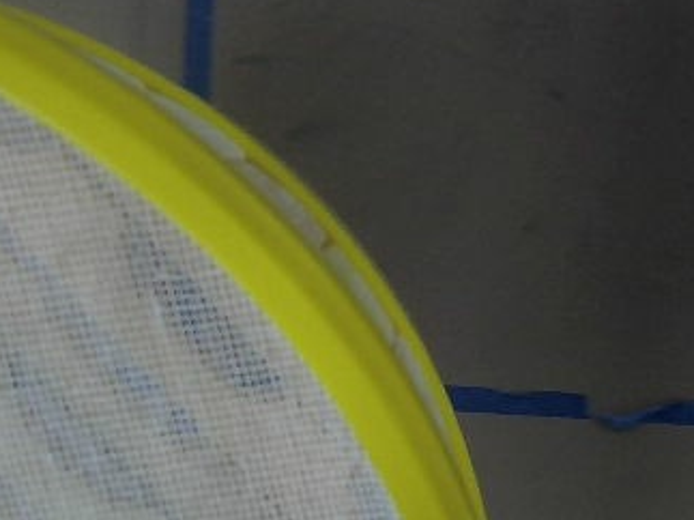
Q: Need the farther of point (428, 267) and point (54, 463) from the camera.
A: Point (428, 267).
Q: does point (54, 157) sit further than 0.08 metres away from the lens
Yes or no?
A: Yes.
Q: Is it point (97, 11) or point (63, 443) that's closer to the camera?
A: Point (63, 443).
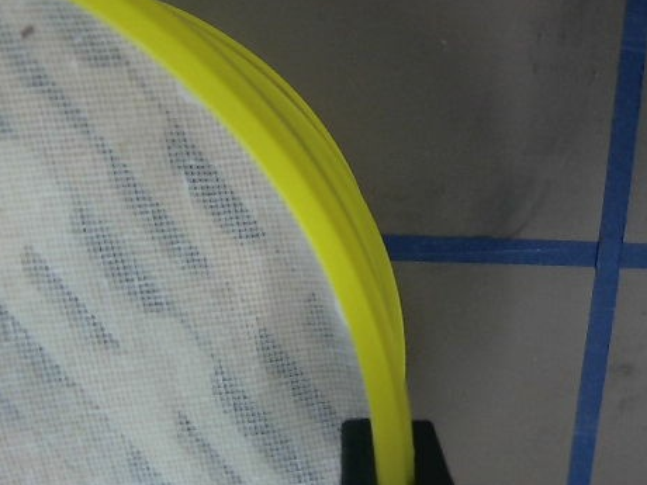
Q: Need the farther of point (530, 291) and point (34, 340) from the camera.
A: Point (530, 291).
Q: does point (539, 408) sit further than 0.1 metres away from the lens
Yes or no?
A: Yes.
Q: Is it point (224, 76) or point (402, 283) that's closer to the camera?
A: Point (224, 76).
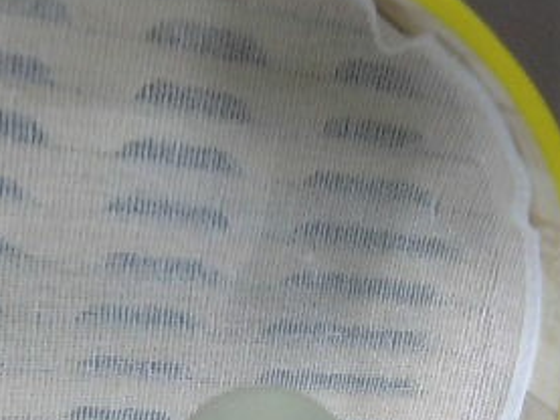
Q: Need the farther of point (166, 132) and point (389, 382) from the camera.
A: Point (389, 382).
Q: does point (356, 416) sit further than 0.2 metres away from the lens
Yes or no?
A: Yes.
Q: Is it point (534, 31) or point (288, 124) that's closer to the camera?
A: Point (288, 124).
